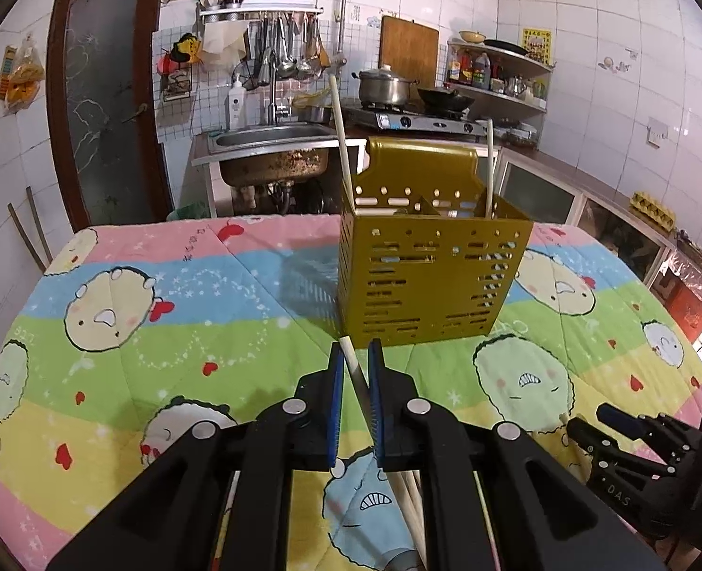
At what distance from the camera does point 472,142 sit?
127.0cm

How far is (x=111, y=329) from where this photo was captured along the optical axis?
234mm

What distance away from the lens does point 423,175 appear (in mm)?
242

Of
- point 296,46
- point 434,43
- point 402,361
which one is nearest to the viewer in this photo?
point 402,361

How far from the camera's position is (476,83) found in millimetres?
1460

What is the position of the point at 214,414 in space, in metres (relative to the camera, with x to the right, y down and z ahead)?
(-0.106, 0.100, 0.192)

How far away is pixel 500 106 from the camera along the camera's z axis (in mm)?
1676

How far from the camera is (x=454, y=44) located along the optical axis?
1353 millimetres

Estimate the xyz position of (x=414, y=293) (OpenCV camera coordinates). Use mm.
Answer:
(50, 7, 227)

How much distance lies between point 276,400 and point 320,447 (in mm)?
162

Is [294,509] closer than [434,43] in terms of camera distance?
Yes

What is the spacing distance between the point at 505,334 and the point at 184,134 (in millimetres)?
1503

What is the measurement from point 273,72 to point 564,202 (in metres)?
1.529

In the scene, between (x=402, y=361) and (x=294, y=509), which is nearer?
(x=294, y=509)

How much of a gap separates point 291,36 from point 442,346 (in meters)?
1.494

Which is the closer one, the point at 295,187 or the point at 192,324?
the point at 192,324

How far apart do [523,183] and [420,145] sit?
1.455 m

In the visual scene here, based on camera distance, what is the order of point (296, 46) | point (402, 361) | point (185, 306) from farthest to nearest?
point (296, 46)
point (185, 306)
point (402, 361)

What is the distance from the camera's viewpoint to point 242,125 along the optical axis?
47.16 inches

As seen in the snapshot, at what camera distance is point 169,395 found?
19.7 centimetres

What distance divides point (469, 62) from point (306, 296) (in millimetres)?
2049

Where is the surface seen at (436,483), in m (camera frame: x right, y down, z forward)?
(0.017, 0.040, 0.047)

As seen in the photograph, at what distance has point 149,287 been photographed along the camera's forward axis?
0.951ft
